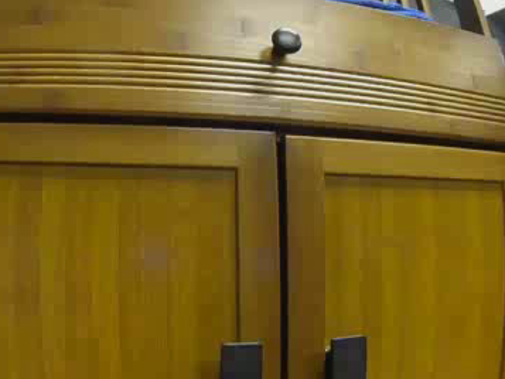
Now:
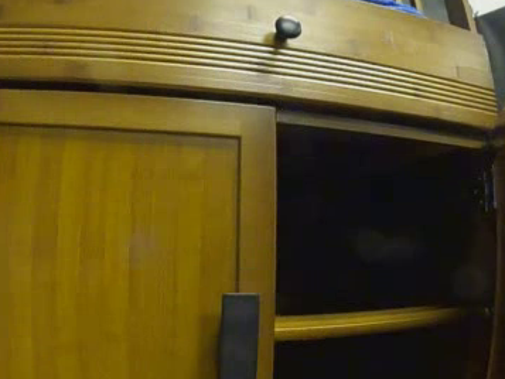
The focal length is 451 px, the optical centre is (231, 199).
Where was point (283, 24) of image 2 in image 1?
[281, 37]
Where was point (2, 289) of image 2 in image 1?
out of view
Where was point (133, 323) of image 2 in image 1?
[127, 371]
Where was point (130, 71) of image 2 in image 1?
[114, 98]
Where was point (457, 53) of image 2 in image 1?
[470, 60]
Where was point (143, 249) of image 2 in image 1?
[134, 293]
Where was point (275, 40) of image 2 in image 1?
[272, 55]
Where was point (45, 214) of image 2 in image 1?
[27, 258]
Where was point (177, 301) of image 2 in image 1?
[173, 348]
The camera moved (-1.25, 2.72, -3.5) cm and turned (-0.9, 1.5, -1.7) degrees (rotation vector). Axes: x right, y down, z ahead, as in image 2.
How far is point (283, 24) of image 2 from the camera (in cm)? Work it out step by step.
Same point in image 1: (281, 37)
Lens distortion: too large to triangulate
Depth: about 39.9 cm
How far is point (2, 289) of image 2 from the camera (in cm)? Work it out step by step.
Same point in image 1: out of view, so can't triangulate
Depth: about 32.8 cm
